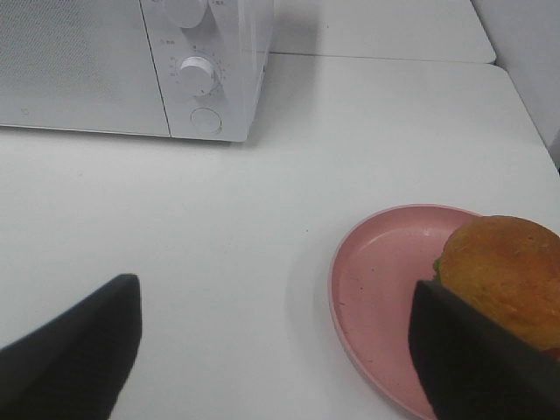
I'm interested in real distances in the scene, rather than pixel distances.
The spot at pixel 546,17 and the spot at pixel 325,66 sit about twenty-nine centimetres from each other.
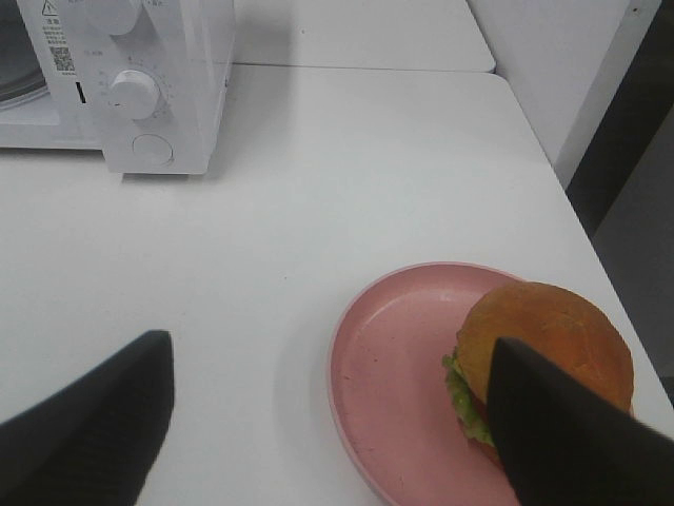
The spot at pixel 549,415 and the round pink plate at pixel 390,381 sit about twenty-eight centimetres from each other.
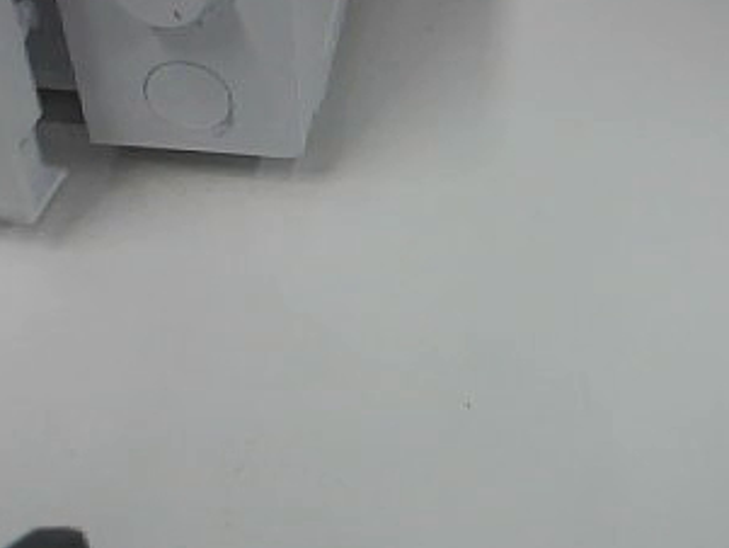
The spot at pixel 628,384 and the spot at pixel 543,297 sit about five centimetres from each other.
